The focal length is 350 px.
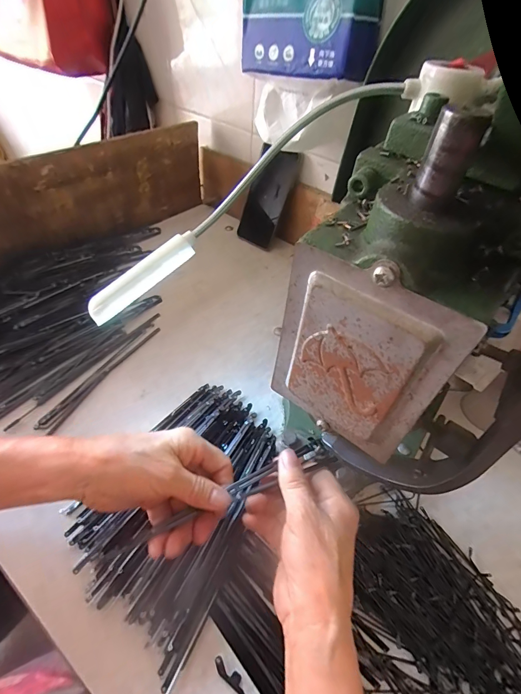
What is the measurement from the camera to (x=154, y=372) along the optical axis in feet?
1.436

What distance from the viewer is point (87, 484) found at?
23.3 centimetres

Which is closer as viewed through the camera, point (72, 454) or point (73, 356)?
point (72, 454)

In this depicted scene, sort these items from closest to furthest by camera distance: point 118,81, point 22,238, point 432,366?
point 432,366, point 22,238, point 118,81

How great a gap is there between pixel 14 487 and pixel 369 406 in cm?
23.5

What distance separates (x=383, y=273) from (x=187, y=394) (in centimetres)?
31.1

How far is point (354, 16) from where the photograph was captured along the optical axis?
383mm

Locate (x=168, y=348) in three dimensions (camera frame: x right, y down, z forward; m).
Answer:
(-0.122, 0.002, 0.466)

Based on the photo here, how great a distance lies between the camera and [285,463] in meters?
0.275

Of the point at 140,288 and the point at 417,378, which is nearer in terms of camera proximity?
the point at 417,378

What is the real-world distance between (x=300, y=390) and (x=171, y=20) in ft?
2.509

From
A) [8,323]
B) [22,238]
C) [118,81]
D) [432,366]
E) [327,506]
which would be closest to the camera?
[432,366]

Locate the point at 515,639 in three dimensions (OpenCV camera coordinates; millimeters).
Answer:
(203, 234, 280)

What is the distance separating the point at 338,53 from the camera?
15.83 inches

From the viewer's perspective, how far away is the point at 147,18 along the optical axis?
1.912ft

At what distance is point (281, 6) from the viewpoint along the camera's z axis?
0.424 meters

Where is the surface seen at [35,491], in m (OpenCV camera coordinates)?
(-0.152, 0.097, 0.237)

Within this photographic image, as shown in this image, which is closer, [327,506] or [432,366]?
[432,366]

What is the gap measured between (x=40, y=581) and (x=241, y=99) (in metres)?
0.795

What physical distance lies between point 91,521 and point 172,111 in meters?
0.759

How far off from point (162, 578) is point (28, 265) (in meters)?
0.451

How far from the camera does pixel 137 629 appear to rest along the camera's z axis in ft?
0.865

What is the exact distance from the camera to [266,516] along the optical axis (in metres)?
0.276
